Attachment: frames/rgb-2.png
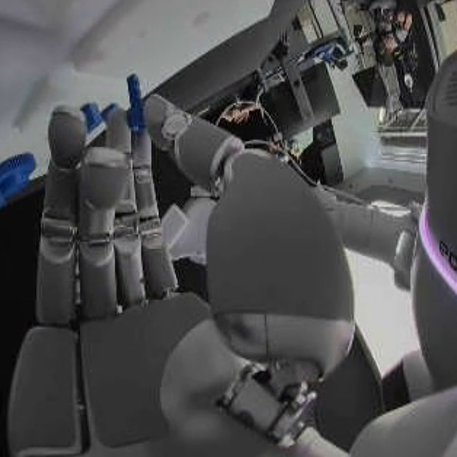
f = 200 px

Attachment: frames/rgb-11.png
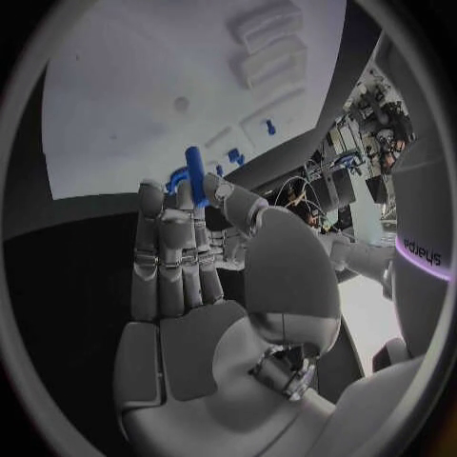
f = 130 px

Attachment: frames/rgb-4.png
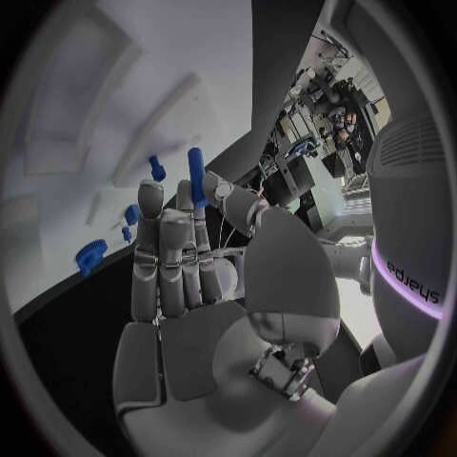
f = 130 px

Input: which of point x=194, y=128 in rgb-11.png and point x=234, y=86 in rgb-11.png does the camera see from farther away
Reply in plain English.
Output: Point x=194, y=128 in rgb-11.png, I'd say.
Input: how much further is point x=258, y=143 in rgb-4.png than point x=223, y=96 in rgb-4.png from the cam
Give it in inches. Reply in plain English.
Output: Point x=258, y=143 in rgb-4.png is farther by 8.3 inches.
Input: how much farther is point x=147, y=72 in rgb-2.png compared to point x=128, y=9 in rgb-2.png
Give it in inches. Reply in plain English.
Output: By about 3.5 inches.
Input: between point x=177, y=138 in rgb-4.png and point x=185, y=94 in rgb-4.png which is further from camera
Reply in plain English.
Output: Point x=177, y=138 in rgb-4.png is further.
